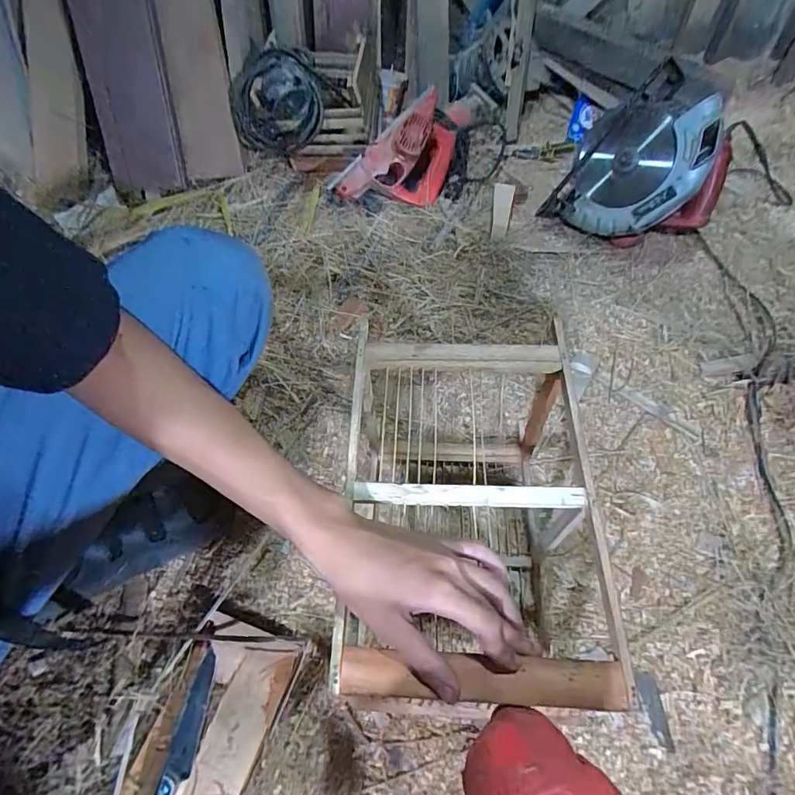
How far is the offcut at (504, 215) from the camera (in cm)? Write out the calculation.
Edge pixels: (505, 183), (496, 240)
Actual span ≈ 11.3 cm
Span in the image = sqrt((505 - 496)^2 + (240 - 183)^2) = 58 px
Focal length ≈ 470 px
Distance = focal length * actual span / span in the image = 470 * 11.3 / 58 = 91.6 cm
